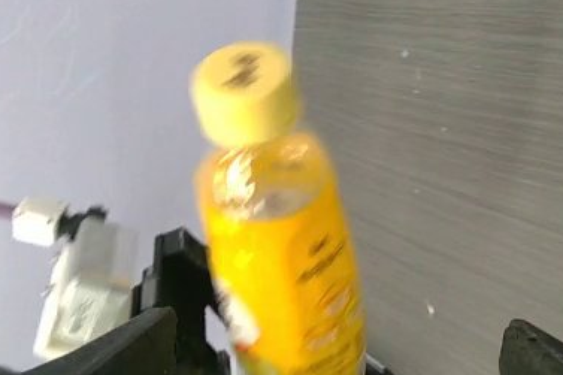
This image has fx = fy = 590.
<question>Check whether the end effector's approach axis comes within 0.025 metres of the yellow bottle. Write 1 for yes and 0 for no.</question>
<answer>0</answer>
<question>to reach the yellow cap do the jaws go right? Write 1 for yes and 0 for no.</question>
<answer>0</answer>
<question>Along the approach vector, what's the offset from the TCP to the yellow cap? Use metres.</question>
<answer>0.091</answer>
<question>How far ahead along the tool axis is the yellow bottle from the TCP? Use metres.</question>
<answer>0.075</answer>
